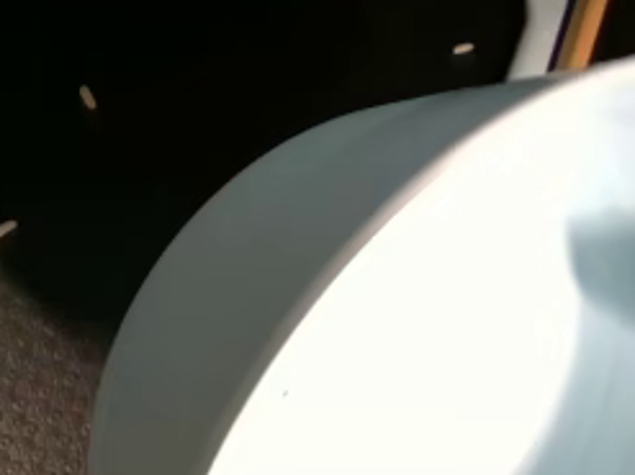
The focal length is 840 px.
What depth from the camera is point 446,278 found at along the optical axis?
0.135 m

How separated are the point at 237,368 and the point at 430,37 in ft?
0.573

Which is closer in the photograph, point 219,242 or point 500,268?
point 219,242

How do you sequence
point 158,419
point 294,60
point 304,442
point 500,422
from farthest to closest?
point 294,60
point 500,422
point 304,442
point 158,419

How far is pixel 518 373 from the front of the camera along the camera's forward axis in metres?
0.154

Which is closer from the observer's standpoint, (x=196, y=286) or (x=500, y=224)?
(x=196, y=286)

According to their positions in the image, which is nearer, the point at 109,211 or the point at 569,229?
the point at 569,229

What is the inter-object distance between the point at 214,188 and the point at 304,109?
32mm

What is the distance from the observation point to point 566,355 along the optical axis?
15.8 centimetres

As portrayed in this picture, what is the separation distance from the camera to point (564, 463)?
160 mm

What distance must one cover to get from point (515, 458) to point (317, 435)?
44 mm

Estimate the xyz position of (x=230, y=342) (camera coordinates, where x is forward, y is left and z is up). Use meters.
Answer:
(0.085, 0.009, -0.011)

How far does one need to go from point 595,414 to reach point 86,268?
0.345ft

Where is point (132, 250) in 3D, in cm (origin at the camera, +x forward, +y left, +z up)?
(18.9, 4.2, -0.3)

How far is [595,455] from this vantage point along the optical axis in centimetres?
15.8

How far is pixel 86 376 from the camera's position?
7.26 inches

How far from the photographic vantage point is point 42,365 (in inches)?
6.97

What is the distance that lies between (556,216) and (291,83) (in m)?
0.091

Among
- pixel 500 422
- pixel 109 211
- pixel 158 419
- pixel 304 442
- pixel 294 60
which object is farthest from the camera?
pixel 294 60

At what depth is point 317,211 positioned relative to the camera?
93mm

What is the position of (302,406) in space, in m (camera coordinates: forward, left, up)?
(0.130, 0.003, -0.026)

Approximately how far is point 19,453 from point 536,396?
107 mm

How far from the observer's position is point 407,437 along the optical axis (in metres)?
0.145
